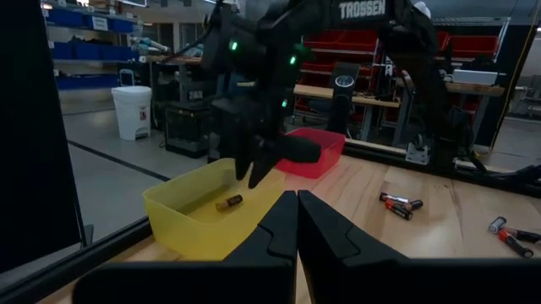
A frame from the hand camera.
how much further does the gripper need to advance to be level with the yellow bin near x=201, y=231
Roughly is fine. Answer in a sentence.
Counting only the direction the gripper points, the yellow bin near x=201, y=231 is ahead of the jaw tips by 17 cm.
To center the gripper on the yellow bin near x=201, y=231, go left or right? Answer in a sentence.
Relative to the end effector, the yellow bin near x=201, y=231 falls on the left.
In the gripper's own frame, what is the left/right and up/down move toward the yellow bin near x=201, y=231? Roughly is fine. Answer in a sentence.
The sideways and vertical offset from the gripper's axis to the yellow bin near x=201, y=231 is 9 cm to the left and 14 cm down.
